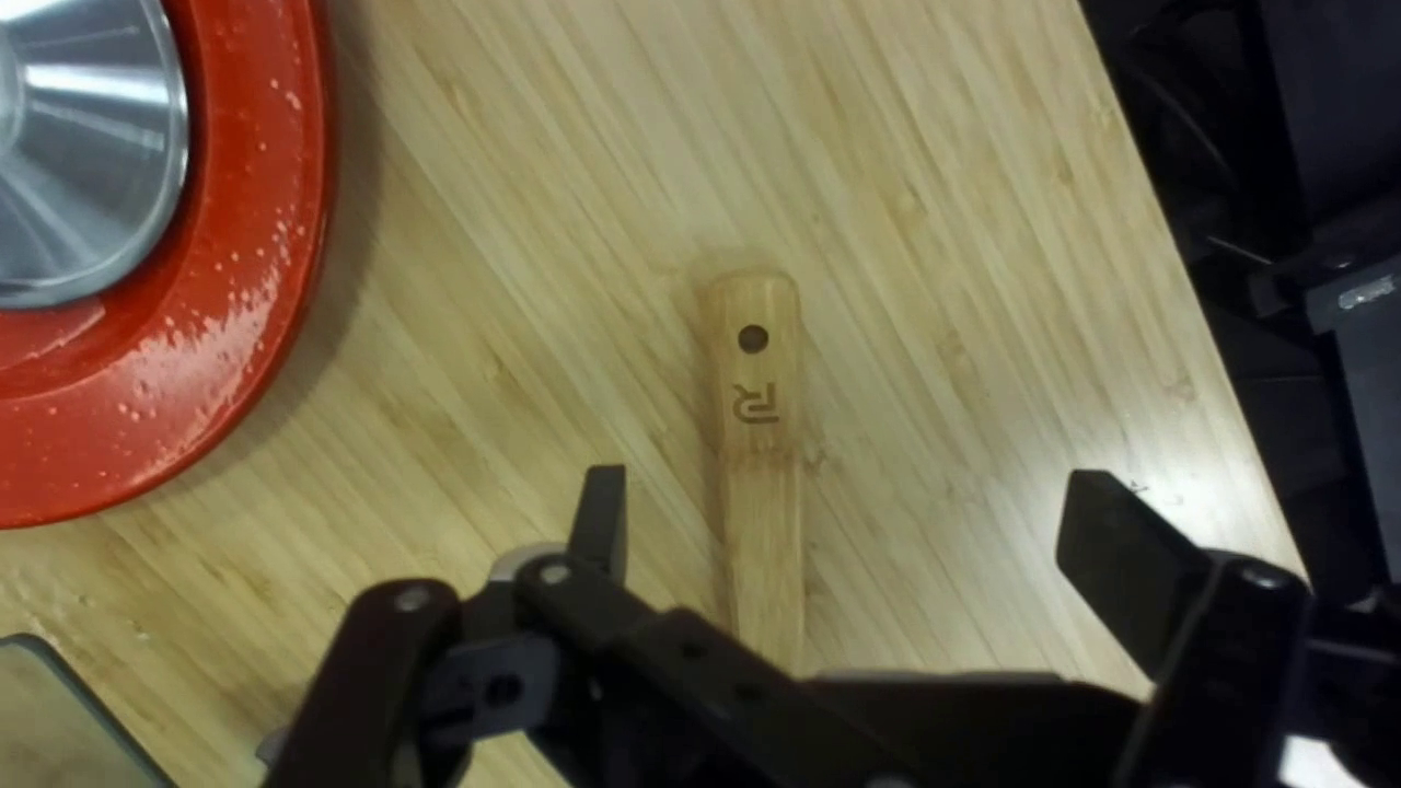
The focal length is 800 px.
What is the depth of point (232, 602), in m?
0.26
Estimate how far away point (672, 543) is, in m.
0.25
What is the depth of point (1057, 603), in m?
0.25
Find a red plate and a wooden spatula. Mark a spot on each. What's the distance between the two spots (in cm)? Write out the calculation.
Red plate: at (138, 368), depth ≈ 21.3 cm
Wooden spatula: at (751, 297), depth ≈ 20.8 cm
Gap in the image plane ≈ 16.3 cm
Depth gap = 21.3 - 20.8 = 0.5 cm
Straight-line distance = √(gap in the image plane² + depth gap²) = √(16.3² + 0.5²) = 16.3 cm
